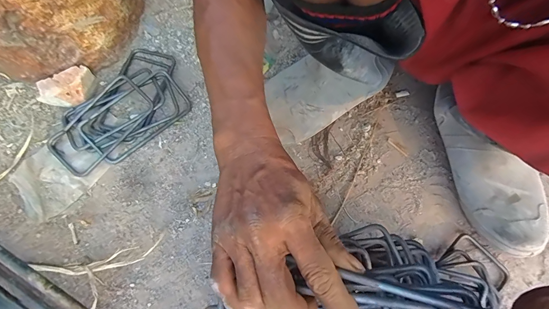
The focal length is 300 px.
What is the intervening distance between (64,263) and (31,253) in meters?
0.044

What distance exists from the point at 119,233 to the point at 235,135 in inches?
10.16

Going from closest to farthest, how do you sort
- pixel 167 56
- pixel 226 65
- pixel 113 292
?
pixel 226 65, pixel 113 292, pixel 167 56

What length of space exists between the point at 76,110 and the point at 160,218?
20.6cm

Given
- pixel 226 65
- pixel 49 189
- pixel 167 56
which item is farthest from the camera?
pixel 167 56

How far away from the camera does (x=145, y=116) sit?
437 mm

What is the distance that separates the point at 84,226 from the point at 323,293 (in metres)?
0.347

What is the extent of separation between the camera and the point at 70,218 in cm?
39.5

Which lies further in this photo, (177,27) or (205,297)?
(177,27)

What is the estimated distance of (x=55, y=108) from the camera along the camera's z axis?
0.448 m

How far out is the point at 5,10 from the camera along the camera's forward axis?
34.0cm

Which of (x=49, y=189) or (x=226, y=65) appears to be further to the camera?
(x=49, y=189)

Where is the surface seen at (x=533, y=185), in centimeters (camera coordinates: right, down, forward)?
(32.2, 3.8, 37.5)

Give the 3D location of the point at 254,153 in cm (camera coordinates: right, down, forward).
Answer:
(-1.5, -0.1, 22.2)

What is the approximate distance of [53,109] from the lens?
0.448 meters

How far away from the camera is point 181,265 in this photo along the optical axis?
1.248ft

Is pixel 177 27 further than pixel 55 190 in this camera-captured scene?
Yes

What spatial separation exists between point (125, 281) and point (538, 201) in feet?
1.684

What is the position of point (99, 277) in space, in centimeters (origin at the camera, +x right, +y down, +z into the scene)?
(-21.3, 14.9, 36.6)

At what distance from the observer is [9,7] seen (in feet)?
1.111

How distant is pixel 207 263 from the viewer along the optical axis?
0.380 m

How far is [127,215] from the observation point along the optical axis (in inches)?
15.77

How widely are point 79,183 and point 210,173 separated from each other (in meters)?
0.177
